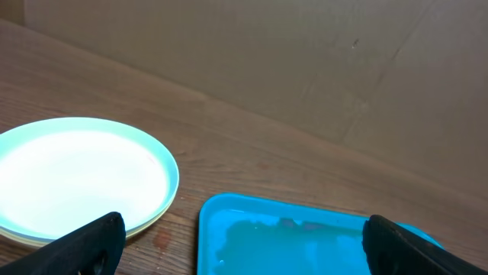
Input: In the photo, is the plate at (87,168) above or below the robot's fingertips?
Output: The plate at (87,168) appears above the robot's fingertips in the photo.
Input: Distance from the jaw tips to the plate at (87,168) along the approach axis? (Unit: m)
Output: Something like 0.172m.
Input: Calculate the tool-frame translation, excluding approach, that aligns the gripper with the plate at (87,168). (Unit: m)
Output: Move the gripper 0.185m to the left and 0.086m down.
